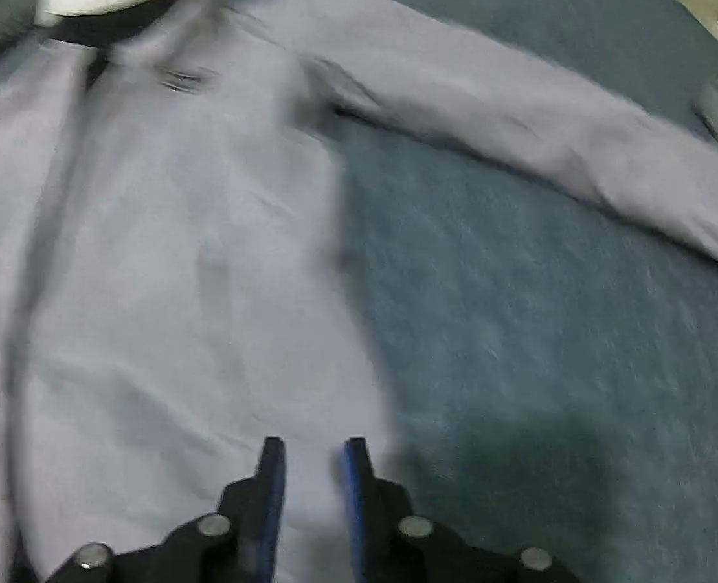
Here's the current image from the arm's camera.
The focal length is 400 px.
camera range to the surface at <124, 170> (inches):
9.1
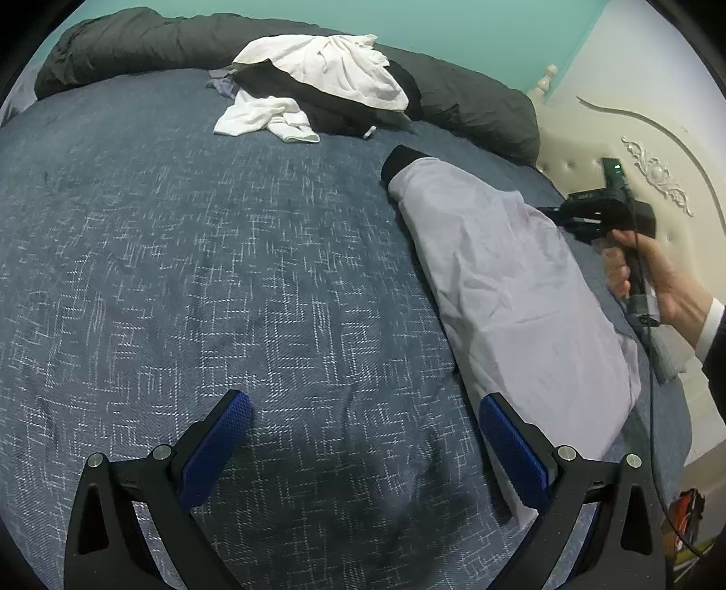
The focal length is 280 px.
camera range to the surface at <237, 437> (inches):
3.7
